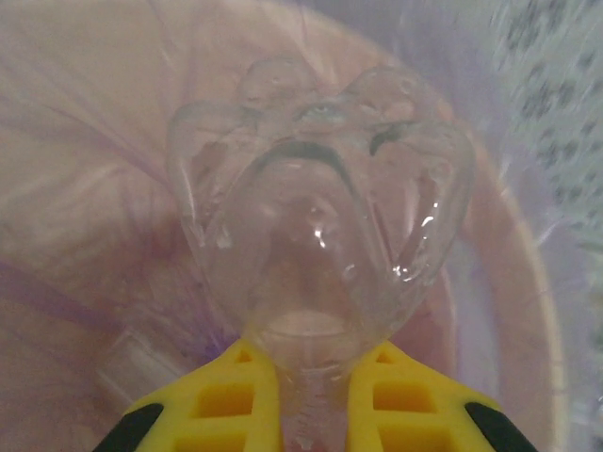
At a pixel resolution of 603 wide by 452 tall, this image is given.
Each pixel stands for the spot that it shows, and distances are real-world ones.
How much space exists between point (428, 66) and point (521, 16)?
81 mm

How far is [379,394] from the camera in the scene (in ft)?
0.228

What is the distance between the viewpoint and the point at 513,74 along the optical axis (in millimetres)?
332

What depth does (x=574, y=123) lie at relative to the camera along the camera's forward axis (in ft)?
1.189

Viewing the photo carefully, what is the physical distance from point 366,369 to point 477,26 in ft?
1.065

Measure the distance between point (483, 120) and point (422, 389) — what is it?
386mm

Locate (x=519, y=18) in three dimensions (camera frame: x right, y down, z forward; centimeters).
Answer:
(16.8, -16.4, 28.7)

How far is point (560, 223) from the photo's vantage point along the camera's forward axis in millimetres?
493

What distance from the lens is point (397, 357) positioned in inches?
3.16

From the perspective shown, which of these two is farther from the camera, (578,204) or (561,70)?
(578,204)

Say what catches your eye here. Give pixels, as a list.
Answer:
- bin [528,311]
- clear plastic bottle [320,207]

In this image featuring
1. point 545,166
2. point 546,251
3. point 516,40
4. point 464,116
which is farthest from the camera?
point 546,251

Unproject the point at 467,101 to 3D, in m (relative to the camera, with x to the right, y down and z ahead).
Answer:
(0.163, -0.126, 0.369)

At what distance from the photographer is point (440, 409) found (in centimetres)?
6.1

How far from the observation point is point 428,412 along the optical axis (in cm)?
6.1

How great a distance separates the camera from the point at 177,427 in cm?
5.6

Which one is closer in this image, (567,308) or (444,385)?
(444,385)

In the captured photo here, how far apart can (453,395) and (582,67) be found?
0.363 m
